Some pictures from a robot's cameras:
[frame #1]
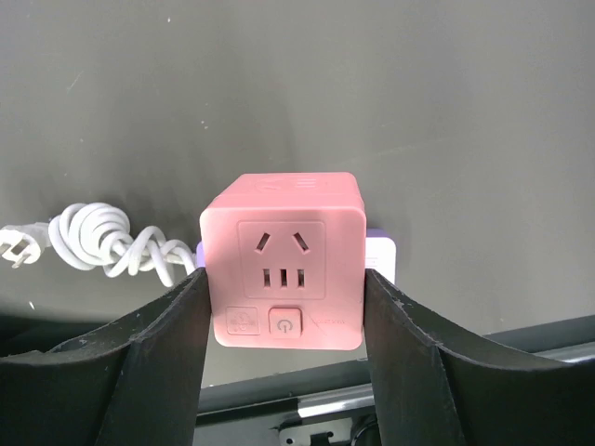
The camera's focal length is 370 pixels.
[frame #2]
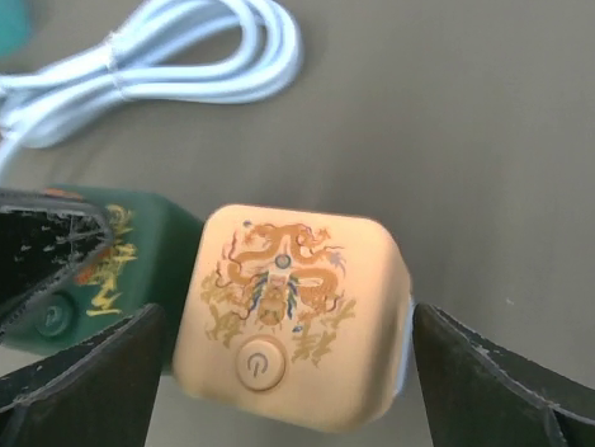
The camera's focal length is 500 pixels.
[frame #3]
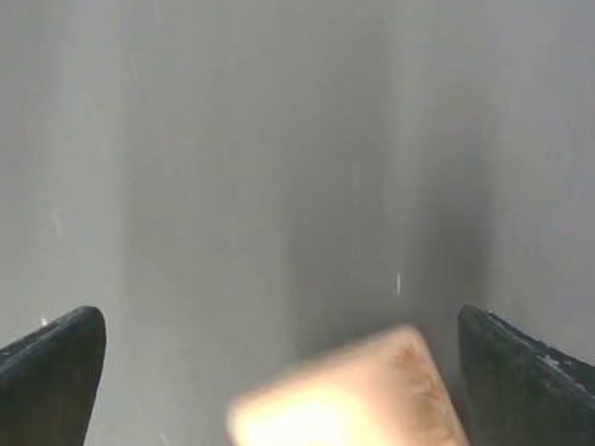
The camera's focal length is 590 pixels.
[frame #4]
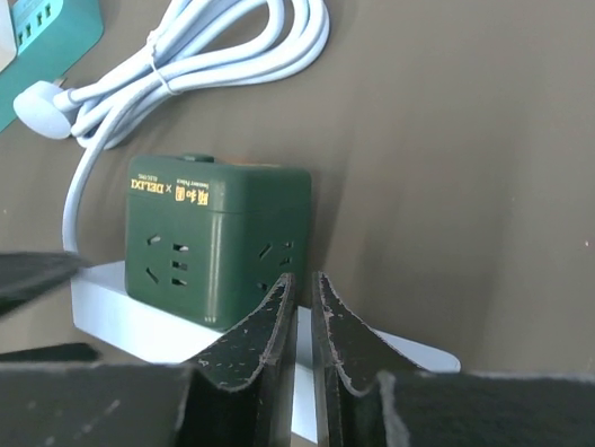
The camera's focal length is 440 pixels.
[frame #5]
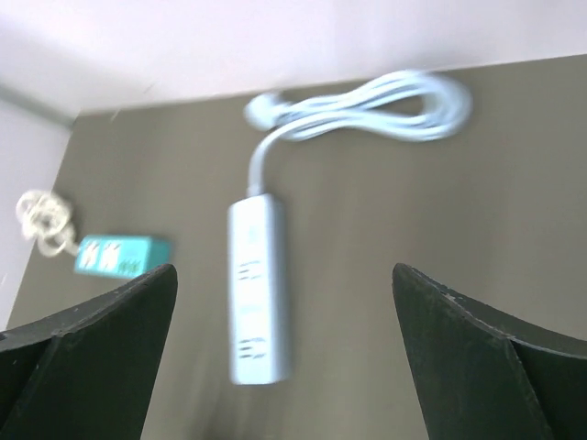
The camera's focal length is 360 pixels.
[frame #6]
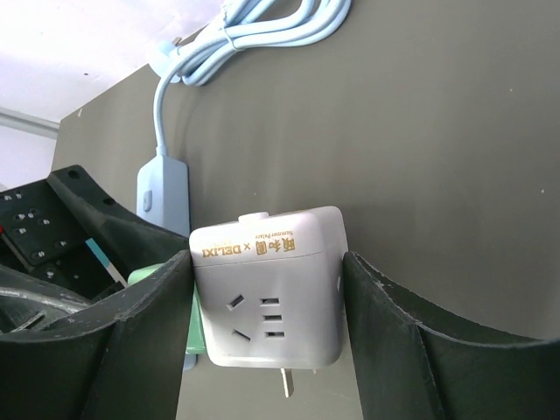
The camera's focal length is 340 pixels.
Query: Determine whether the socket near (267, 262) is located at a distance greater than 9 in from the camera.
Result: No.
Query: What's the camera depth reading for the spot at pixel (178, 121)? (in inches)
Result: About 13 in.
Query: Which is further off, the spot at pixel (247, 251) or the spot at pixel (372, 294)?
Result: The spot at pixel (247, 251).
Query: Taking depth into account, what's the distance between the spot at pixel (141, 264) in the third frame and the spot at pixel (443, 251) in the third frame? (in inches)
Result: About 5 in.
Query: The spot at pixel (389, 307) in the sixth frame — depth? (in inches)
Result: About 3 in.
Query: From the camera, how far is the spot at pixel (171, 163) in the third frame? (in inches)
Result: About 10 in.
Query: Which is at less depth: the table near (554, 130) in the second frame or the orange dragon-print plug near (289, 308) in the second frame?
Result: The orange dragon-print plug.
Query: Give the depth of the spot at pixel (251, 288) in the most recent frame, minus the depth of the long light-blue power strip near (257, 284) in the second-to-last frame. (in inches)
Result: -8 in.
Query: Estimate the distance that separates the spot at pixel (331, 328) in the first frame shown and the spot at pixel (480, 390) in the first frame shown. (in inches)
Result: About 3 in.
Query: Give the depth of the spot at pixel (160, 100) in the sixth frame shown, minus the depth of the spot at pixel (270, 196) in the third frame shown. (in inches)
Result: 2 in.
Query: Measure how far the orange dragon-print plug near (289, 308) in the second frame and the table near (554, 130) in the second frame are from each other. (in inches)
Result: About 6 in.
